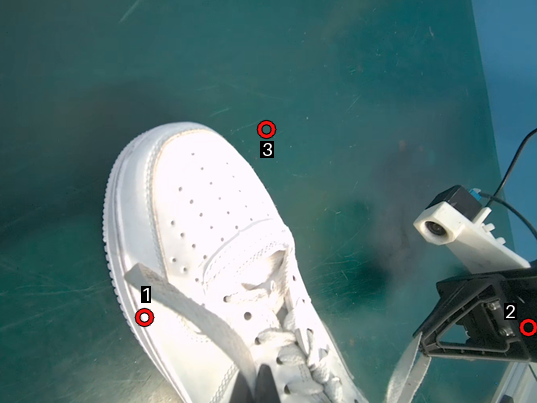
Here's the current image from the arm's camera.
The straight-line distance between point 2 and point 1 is 298mm.
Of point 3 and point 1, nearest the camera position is point 1.
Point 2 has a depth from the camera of 229mm.
